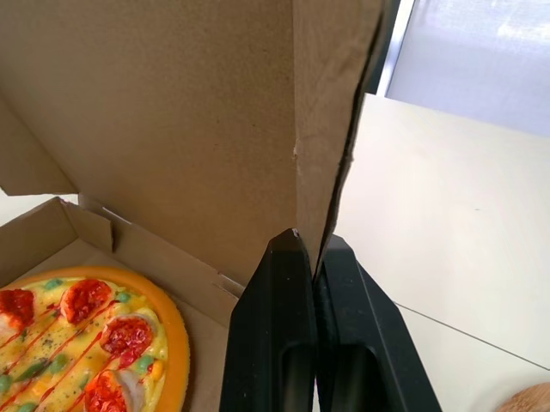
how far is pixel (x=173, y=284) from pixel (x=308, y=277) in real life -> 20.5 centimetres.
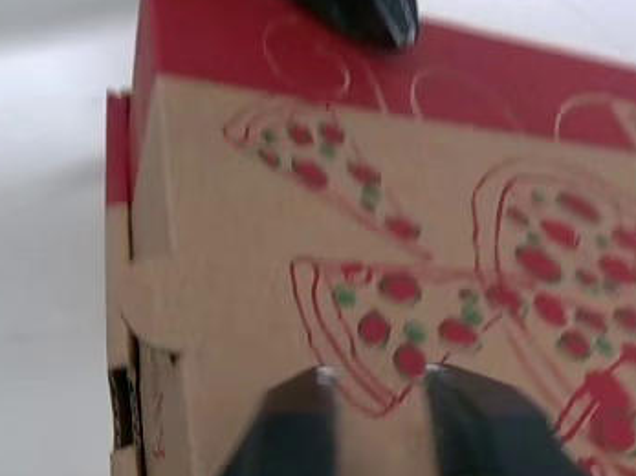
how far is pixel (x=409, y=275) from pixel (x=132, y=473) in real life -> 6.3 centimetres.
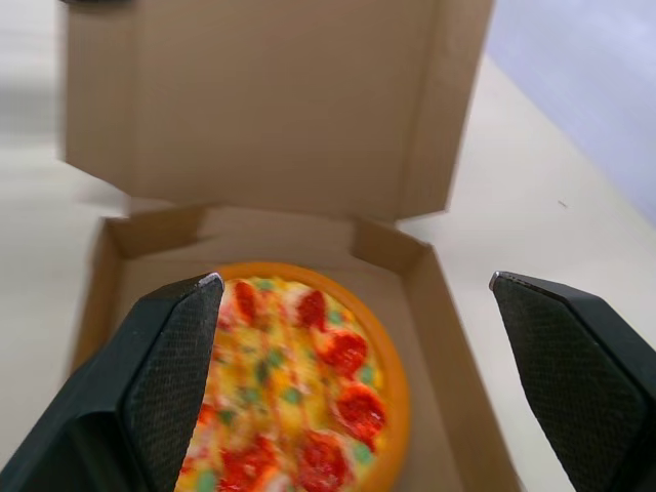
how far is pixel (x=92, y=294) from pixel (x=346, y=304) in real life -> 15.3 centimetres.
